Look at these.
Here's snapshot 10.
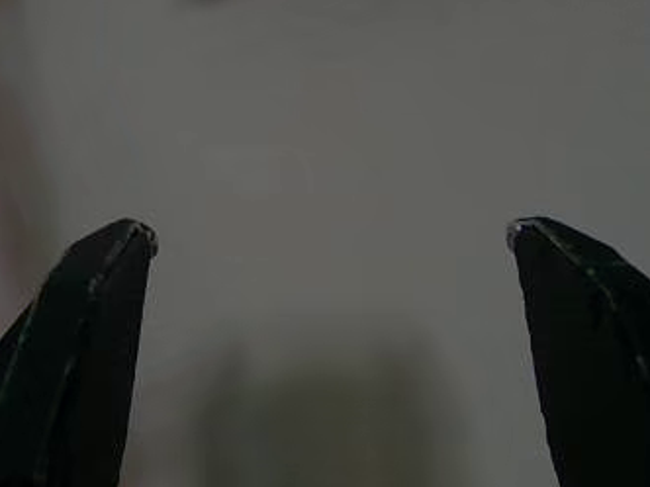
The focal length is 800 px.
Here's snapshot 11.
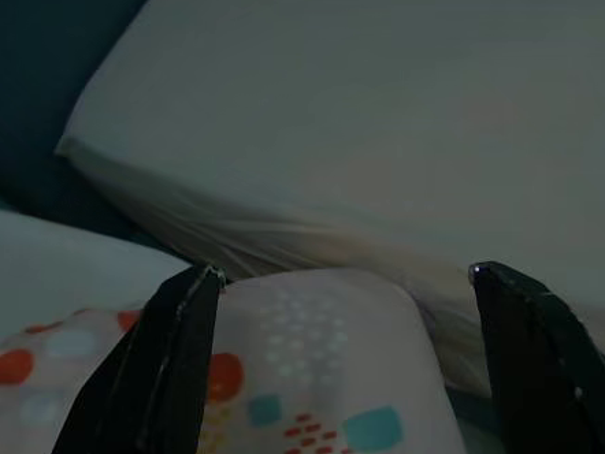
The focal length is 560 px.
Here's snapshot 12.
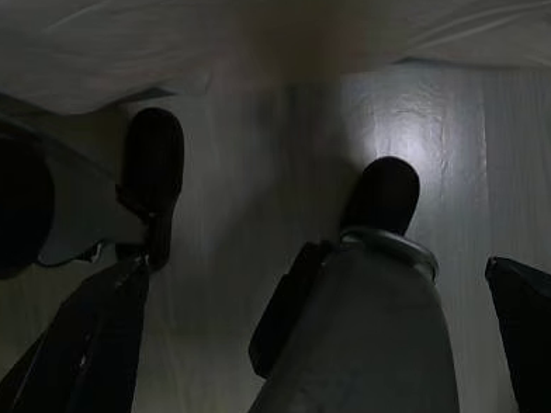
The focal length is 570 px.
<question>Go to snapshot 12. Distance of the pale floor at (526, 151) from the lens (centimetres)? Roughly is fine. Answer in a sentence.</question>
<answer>The pale floor at (526, 151) sits about 60 cm away.</answer>
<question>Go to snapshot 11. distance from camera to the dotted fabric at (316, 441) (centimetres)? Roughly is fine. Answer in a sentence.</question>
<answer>It's about 30 cm away.</answer>
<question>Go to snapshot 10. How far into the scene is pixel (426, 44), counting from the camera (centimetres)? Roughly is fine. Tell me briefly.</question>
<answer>About 31 cm.</answer>
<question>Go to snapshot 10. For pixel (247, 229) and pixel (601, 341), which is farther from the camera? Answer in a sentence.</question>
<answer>Pixel (247, 229) is farther.</answer>
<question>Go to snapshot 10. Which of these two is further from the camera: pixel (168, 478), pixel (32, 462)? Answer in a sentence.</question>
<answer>It's pixel (168, 478).</answer>
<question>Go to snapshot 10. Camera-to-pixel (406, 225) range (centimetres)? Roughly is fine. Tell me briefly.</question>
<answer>Maybe 29 cm.</answer>
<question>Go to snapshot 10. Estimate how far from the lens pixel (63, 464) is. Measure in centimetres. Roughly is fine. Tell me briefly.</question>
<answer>8 cm from the camera.</answer>
